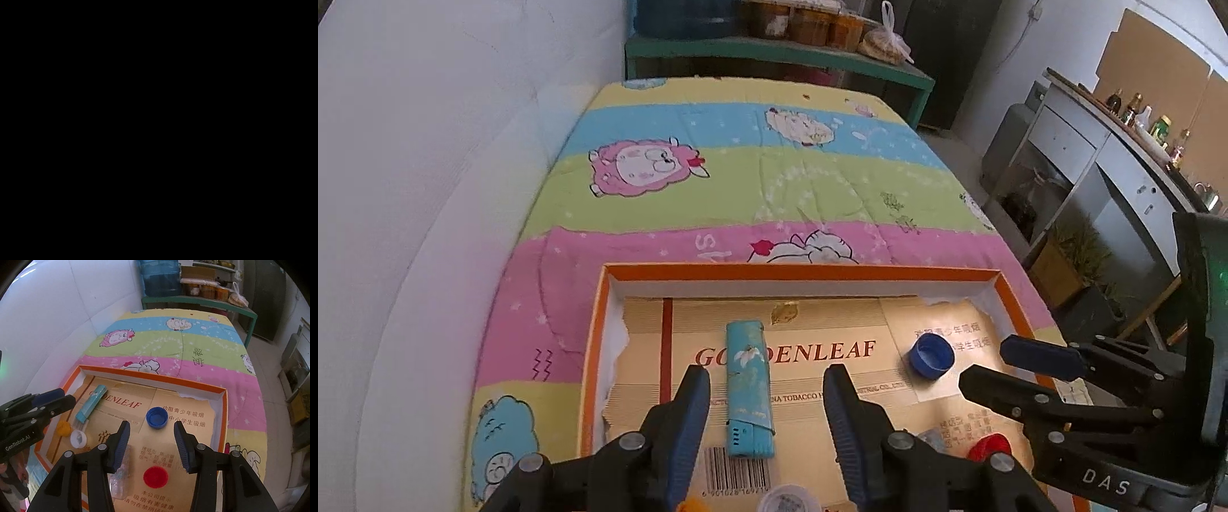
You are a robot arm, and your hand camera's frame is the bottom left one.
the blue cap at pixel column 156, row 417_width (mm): 31
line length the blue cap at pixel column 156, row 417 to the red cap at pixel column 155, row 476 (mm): 83
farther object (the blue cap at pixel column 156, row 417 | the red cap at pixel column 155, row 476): blue cap
